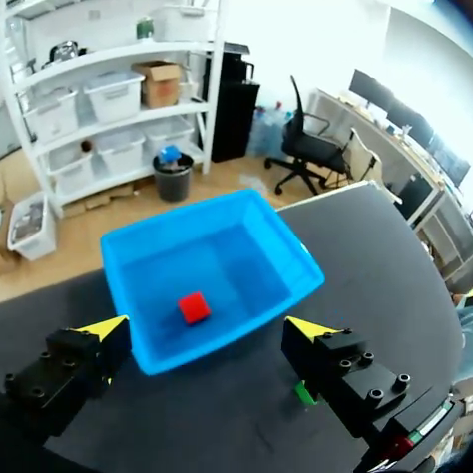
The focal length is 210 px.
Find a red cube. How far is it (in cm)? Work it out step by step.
Position in the image: (194, 307)
Opposite edges: (187, 296), (200, 321)
Size in the image = √((200 - 187)² + (321 - 296)²) = 28 px
Real size ≈ 3.3 cm
Distance = focal length × real size / size in the image = 210 × 3.3 / 28 = 24.8 cm
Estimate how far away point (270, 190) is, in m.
1.523
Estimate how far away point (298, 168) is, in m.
1.463
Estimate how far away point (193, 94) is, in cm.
110.8
